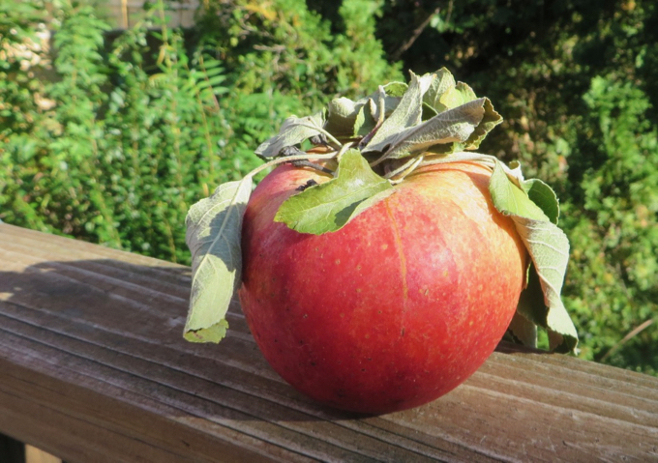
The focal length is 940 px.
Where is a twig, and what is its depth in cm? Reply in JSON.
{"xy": [628, 337], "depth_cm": 71.3}
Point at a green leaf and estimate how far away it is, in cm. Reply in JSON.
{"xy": [541, 257], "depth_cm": 29.2}
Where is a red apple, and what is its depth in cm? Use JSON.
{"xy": [382, 290], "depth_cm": 26.5}
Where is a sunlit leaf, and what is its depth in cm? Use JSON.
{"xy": [214, 258], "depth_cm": 27.9}
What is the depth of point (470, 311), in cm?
27.7
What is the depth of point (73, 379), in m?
0.305
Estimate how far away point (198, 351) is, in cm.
33.3
